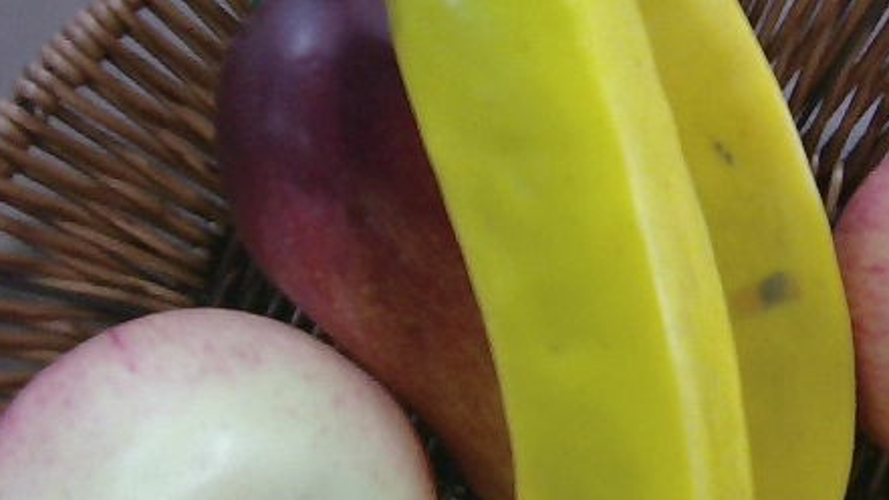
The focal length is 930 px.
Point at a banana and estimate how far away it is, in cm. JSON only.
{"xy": [529, 71], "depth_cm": 9.8}
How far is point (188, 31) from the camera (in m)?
0.19
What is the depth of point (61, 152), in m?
0.18
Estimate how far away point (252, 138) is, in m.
0.16
